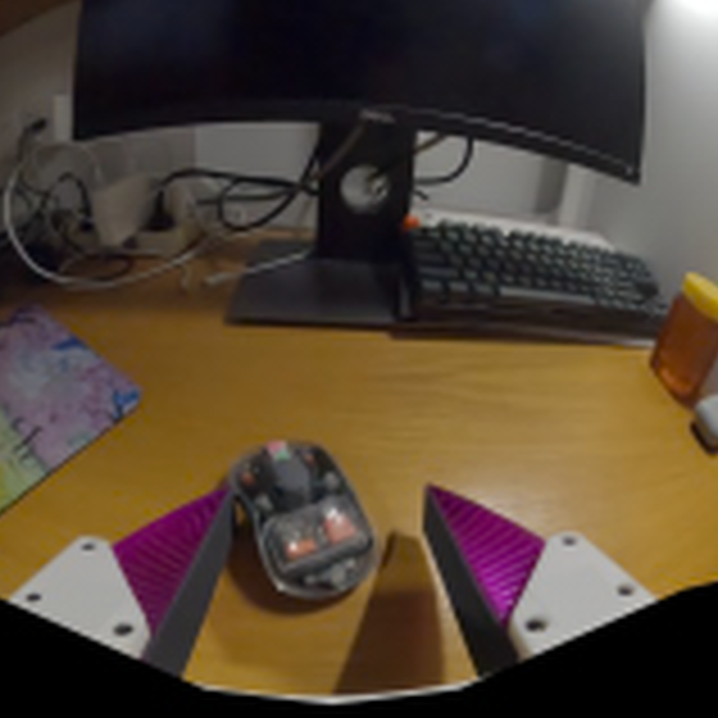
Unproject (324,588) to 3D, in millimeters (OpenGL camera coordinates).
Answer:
(-13, -98, -149)

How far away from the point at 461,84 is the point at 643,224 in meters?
0.370

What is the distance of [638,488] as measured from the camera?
0.755ft

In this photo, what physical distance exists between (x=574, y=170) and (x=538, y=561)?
24.07 inches

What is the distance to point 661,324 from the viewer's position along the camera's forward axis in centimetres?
38.2

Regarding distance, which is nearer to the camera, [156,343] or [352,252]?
[156,343]

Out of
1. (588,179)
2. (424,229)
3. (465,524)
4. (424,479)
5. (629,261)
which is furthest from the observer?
(588,179)

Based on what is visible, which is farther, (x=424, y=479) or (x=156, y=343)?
(x=156, y=343)

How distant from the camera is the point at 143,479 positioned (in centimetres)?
20.9

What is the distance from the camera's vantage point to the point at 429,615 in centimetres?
16.6

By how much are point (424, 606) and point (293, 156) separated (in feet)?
1.855

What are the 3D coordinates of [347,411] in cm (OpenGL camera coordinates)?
(-0.8, -3.7, -27.8)

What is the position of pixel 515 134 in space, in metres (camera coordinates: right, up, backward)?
(0.139, 0.191, -0.284)

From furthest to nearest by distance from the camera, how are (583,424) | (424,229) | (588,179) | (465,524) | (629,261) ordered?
(588,179) > (629,261) > (424,229) > (583,424) > (465,524)

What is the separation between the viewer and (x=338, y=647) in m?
0.149

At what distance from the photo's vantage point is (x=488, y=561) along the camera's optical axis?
4.01 inches

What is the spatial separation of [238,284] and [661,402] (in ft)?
1.501

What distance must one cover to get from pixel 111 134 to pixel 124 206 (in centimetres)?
17.0

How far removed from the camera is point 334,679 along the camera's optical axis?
0.442 ft

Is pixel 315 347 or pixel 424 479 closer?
pixel 424 479

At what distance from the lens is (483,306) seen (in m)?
0.348

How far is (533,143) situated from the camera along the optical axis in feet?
0.946

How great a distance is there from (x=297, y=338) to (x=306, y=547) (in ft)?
0.714
